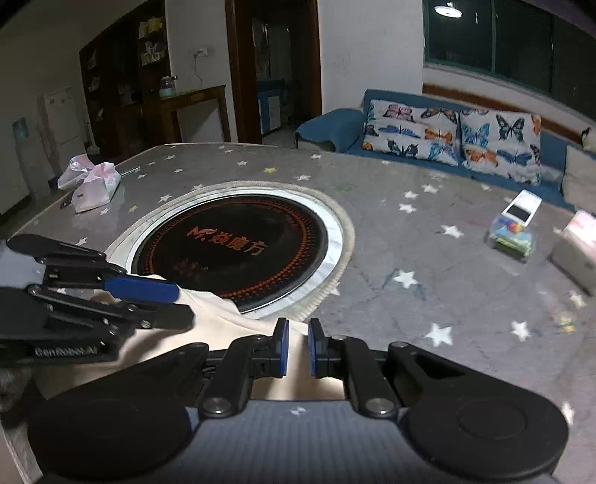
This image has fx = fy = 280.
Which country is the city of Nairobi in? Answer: Kenya
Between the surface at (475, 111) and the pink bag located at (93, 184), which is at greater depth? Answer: the surface at (475, 111)
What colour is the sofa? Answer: Blue
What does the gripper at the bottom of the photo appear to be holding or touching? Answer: A cream-coloured cloth
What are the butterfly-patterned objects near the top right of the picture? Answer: Cushions
